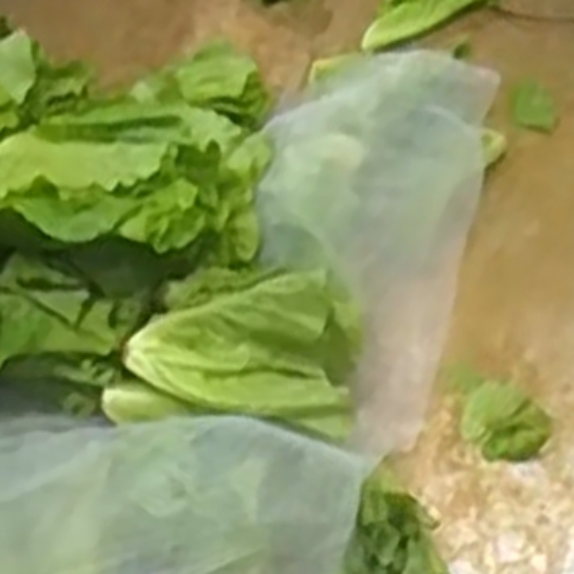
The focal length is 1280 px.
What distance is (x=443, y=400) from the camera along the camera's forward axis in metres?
0.696

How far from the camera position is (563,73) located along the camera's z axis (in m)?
0.841

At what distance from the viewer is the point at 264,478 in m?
0.600

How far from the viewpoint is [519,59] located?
0.854 m

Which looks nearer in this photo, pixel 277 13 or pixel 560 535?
pixel 560 535

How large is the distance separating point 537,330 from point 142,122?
246mm

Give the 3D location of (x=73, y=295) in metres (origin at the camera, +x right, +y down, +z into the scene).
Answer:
(-0.108, 0.005, 0.669)

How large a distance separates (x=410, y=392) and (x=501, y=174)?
0.573 ft

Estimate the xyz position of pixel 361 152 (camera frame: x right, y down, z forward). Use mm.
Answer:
(43, -77, 737)

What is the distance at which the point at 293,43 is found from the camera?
35.73 inches

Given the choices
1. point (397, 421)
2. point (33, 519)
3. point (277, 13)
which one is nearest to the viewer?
point (33, 519)

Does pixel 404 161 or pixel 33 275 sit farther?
pixel 404 161

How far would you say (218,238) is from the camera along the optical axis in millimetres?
699

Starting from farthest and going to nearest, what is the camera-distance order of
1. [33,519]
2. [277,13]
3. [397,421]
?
[277,13], [397,421], [33,519]

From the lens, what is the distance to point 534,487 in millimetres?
652

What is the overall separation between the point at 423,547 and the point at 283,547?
7.4cm

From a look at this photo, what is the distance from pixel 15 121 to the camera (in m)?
0.708

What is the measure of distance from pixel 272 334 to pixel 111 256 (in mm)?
98

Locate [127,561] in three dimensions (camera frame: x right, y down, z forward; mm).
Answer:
(-74, 129, 601)

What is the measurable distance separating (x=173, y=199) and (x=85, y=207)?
0.139 feet

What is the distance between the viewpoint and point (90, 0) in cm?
96.5

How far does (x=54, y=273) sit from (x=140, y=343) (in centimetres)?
6.2

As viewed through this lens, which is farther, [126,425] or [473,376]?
[473,376]
